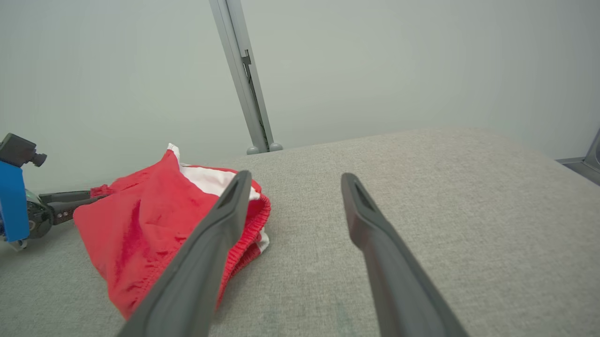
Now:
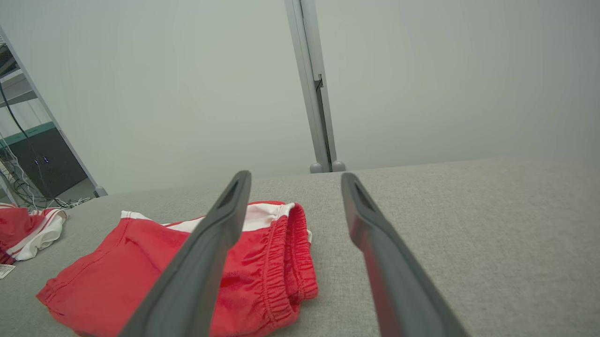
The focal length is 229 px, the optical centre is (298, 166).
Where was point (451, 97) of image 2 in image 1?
[378, 74]
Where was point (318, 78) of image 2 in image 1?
[245, 54]
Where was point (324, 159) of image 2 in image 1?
[260, 142]
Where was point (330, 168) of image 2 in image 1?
[267, 150]
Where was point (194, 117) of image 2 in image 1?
[107, 101]
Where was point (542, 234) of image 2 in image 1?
[441, 197]
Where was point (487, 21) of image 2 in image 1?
out of view
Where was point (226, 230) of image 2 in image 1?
on the gripper
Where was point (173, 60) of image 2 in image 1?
[73, 33]
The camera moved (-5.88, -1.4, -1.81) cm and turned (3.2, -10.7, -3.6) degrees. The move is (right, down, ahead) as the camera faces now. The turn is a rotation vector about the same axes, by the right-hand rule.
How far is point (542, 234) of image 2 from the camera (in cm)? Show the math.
In image 1: (441, 197)
Lens distortion: too large to triangulate
Depth ~ 21.1 cm
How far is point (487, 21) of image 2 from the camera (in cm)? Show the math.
In image 1: out of view, so can't triangulate
Depth ~ 46.3 cm
